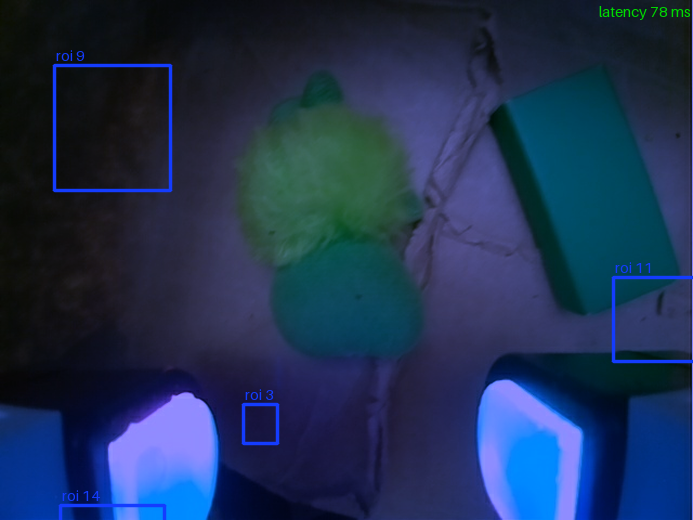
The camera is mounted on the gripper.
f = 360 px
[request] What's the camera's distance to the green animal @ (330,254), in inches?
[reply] 3.5 inches
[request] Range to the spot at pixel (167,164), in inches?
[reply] 4.6 inches
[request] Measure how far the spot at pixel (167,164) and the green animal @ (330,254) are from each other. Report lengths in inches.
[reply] 2.7 inches
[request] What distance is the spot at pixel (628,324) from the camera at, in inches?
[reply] 4.0 inches
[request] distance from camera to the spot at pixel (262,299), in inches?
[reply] 4.5 inches
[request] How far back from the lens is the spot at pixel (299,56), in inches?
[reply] 4.4 inches
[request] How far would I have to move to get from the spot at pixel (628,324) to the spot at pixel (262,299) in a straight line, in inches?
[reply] 4.5 inches
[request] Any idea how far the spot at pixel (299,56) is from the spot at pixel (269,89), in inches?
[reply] 0.6 inches
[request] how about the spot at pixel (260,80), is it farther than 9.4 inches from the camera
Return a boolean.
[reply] False
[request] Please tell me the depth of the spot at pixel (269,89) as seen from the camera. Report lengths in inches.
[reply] 4.5 inches
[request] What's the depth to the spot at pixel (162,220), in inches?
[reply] 4.7 inches
